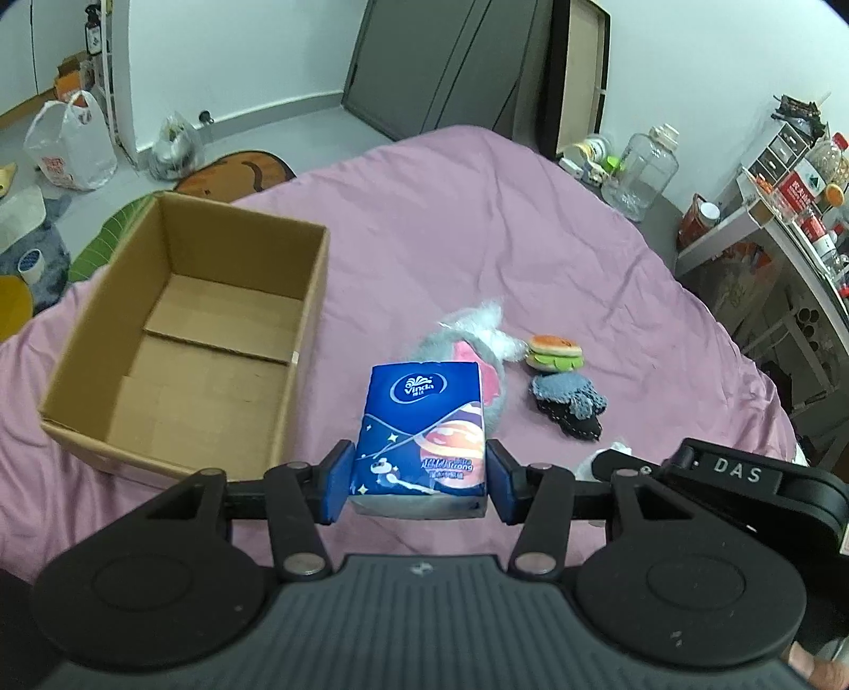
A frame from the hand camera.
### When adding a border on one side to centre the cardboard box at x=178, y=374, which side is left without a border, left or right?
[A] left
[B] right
[B] right

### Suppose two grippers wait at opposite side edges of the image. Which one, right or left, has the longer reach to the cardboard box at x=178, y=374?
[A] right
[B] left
[A] right

